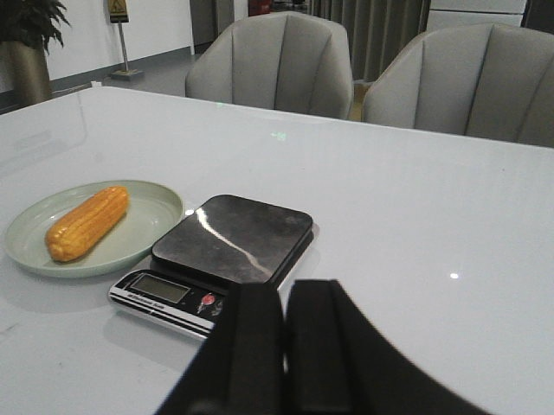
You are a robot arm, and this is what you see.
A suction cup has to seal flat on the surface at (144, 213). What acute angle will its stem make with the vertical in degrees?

Approx. 5°

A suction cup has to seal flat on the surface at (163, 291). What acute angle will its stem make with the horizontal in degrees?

Approx. 88°

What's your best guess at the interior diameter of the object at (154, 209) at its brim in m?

Approx. 0.19 m

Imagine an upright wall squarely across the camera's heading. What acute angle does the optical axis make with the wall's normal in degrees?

Approx. 30°

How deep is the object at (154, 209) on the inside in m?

Approx. 0.02 m

